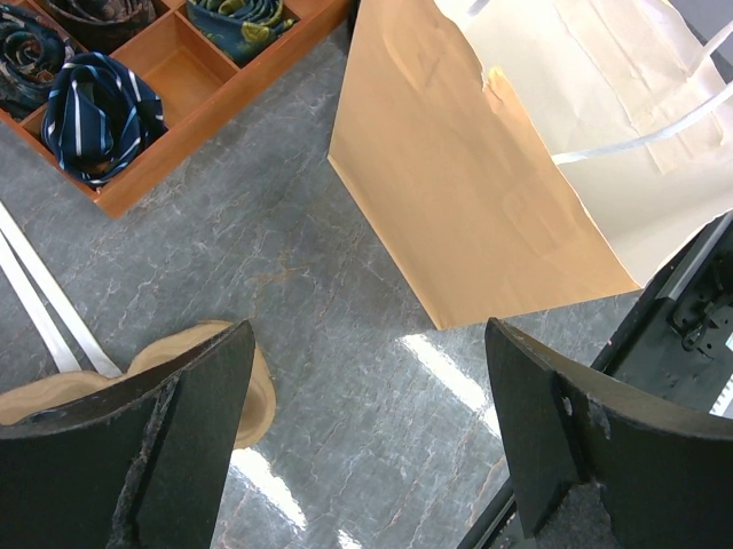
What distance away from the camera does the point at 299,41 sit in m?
0.446

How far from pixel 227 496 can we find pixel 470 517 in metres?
0.226

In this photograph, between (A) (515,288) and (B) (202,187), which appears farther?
(B) (202,187)

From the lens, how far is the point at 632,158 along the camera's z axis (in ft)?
0.929

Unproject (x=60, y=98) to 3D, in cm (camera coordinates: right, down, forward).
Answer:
(-24.0, -13.6, 34.1)

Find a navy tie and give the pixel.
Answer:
[97,105]

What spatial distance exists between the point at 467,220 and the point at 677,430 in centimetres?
23.3

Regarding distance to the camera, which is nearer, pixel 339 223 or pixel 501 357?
pixel 501 357

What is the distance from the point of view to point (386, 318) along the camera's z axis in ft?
1.456

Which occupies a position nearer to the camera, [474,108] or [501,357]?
[501,357]

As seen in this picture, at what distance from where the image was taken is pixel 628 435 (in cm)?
6.6

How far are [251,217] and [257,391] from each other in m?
0.168

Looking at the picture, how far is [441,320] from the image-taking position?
430 millimetres

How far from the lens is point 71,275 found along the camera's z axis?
0.394 meters

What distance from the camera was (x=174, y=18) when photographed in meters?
0.413

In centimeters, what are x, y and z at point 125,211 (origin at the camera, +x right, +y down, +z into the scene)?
(-22.9, -6.0, 41.2)

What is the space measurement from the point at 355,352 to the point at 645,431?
37.7cm

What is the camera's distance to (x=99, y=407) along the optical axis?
0.257ft
